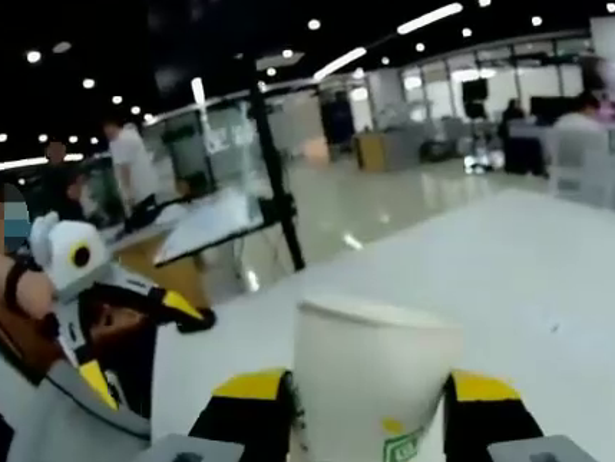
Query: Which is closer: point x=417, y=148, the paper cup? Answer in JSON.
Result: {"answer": "paper cup"}
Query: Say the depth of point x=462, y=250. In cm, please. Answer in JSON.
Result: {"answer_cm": 62}
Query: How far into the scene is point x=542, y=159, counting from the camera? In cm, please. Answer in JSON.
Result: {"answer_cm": 307}
